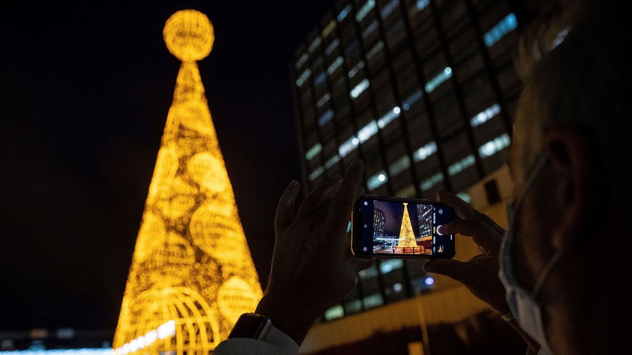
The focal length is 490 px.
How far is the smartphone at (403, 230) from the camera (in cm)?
71.2
